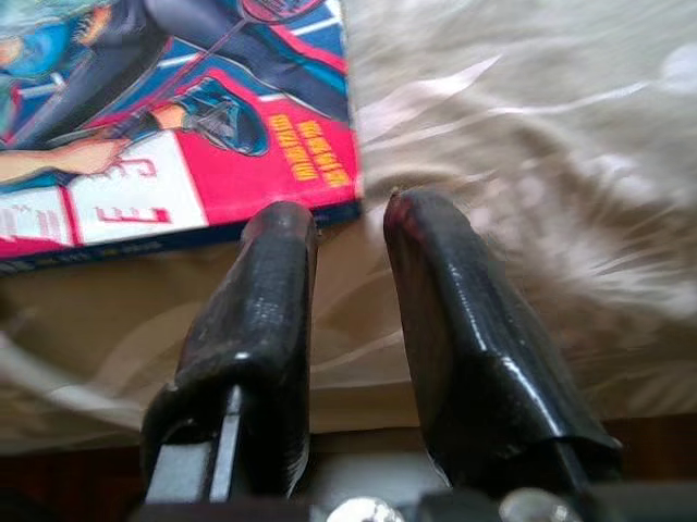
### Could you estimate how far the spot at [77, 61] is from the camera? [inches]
6.8 in.

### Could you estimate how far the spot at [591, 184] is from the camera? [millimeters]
143 mm.

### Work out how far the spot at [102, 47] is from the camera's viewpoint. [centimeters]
17.4 cm.

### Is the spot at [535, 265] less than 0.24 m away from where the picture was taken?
Yes.

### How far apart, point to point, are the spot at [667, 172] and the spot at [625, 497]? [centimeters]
12.7 cm.

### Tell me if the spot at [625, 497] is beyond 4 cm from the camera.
Yes.

